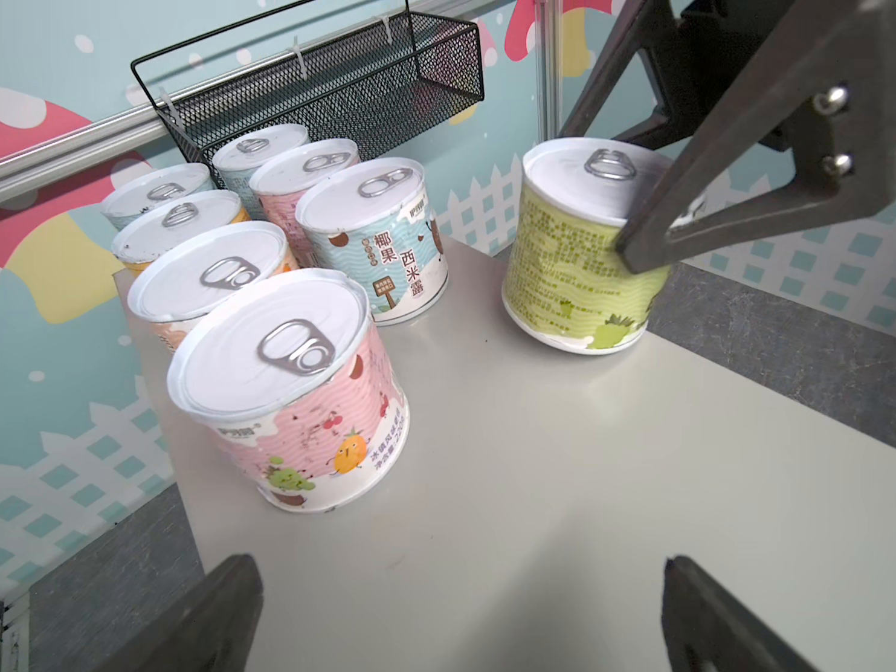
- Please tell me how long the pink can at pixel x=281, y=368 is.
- 9.5 cm.
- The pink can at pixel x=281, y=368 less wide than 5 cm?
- No.
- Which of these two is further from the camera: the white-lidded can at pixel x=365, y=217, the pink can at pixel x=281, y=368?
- The white-lidded can.
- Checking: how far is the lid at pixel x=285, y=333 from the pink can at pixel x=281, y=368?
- 1.8 cm.
